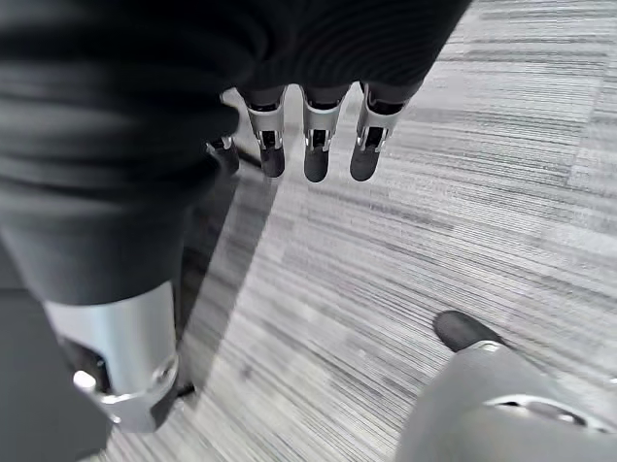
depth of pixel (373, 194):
0.67 m
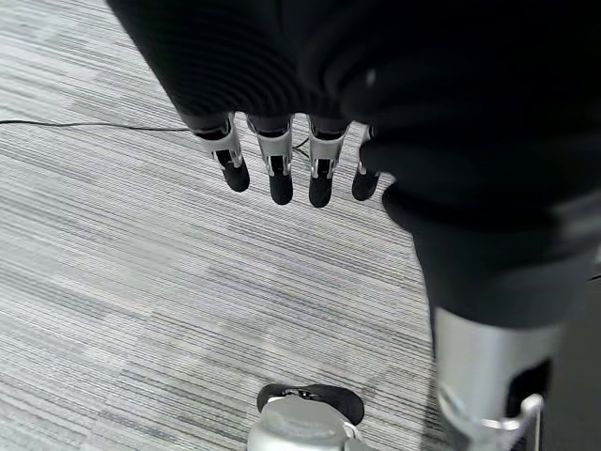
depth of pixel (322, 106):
0.08 m
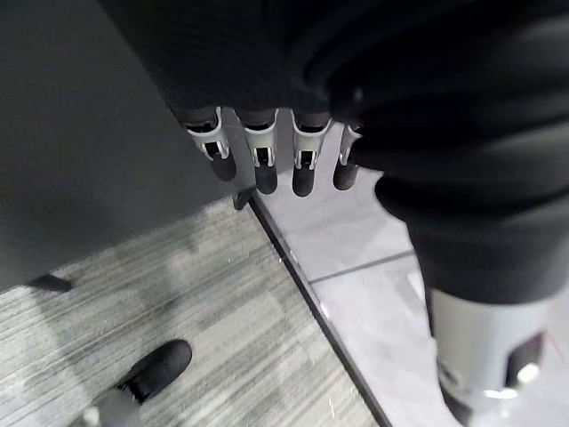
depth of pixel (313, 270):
0.67 m
